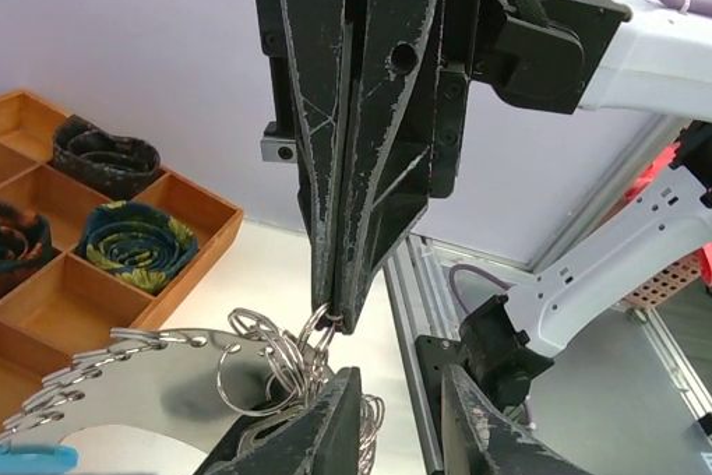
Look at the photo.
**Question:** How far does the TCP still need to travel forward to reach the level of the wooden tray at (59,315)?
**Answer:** Close to 21.1 cm.

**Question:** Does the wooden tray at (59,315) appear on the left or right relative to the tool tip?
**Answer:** Left, that's it.

